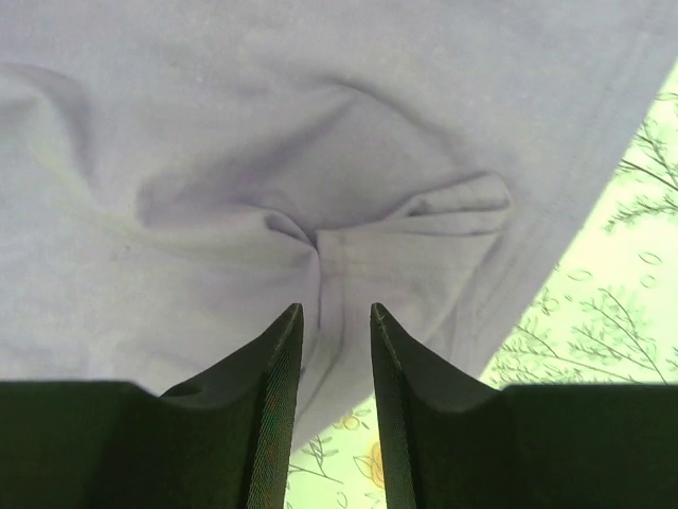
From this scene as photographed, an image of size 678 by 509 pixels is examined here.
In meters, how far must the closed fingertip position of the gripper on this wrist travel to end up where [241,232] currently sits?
0.066

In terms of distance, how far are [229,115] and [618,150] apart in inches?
6.79

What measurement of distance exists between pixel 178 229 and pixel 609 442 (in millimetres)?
184

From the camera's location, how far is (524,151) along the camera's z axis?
0.600 ft

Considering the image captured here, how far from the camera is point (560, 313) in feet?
0.654

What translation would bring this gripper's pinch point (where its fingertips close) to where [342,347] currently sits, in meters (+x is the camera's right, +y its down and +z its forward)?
(0.003, 0.023, 0.052)

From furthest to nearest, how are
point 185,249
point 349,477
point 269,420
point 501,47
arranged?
1. point 349,477
2. point 185,249
3. point 501,47
4. point 269,420

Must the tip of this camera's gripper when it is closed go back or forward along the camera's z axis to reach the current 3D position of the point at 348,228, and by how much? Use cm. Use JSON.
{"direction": "forward", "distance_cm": 4.4}

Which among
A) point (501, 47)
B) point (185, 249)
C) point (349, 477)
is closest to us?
point (501, 47)

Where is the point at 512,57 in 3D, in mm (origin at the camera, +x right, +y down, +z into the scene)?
(73, -85, 174)

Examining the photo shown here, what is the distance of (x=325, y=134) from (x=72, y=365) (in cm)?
18.0

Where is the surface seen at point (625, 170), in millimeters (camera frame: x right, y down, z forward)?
(127, -39, 182)

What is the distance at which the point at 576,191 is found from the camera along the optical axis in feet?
0.609

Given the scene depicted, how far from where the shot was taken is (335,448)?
0.733 feet

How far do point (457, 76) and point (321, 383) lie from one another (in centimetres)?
15.4

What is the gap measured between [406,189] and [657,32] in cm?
11.9

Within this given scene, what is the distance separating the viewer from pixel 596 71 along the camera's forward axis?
0.570ft

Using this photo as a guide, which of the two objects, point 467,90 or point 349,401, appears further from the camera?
point 349,401

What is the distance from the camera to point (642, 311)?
19.7 centimetres

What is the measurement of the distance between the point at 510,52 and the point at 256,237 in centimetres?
13.5

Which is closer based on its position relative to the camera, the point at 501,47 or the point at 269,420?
the point at 269,420

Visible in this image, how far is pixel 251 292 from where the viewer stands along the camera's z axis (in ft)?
0.668

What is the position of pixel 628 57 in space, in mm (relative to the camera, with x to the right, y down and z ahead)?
(121, -84, 172)

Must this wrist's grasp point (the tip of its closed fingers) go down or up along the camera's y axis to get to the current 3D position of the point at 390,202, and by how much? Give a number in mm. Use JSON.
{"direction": "up", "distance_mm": 45}

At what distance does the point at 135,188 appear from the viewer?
0.600 feet

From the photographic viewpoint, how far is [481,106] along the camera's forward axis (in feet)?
0.589

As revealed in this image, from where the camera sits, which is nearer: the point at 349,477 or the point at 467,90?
the point at 467,90
